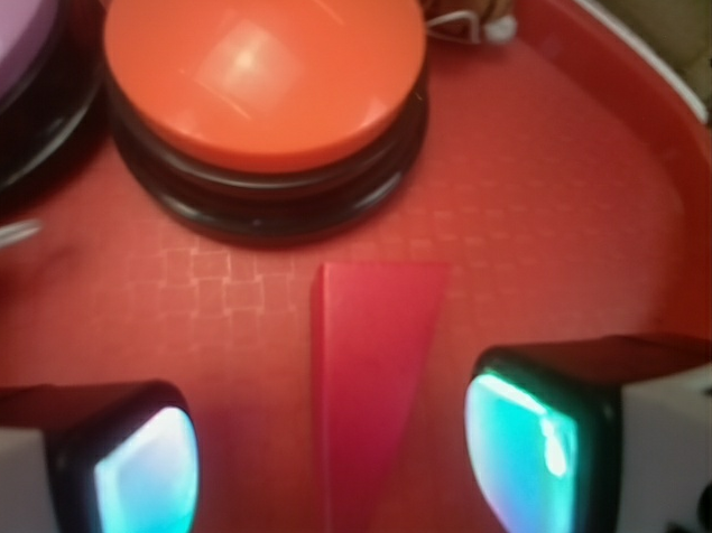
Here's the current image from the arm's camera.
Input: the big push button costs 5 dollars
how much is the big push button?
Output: the big push button costs 5 dollars.
Input: Which has more distance from the camera: the orange-domed button near (264,93) or the point at (646,321)?
Output: point at (646,321)
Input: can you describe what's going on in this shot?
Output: it's a close-up looking down into a red tray with a woven-looking texture, with a pinkish-red wedge-shaped piece between two gripper fingers that have shiny bluish tips. behind it are a couple of round things with black bases, one orange on top and one purple, partly cut off. the picture is a little blurry.
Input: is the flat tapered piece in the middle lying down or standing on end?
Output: lying down
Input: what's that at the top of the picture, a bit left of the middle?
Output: an orange dome-topped button with a black base
